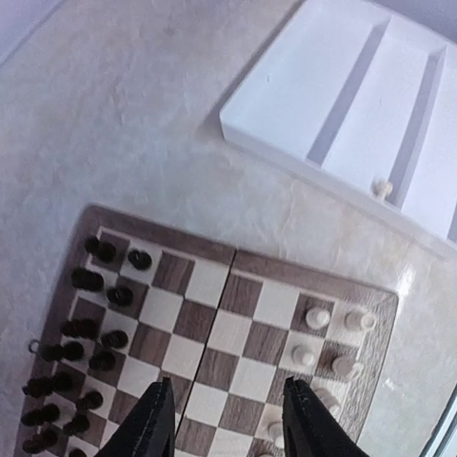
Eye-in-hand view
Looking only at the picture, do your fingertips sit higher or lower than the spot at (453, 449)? Higher.
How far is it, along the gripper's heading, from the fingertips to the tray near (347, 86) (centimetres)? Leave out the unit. 30.8
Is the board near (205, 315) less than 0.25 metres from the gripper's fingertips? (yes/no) Yes.
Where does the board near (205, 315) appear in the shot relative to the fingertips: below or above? Above.
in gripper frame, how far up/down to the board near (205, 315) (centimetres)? 8.7 down
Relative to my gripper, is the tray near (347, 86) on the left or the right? right
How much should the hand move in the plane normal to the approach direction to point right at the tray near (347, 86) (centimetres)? 13.8 right, 8.3 up
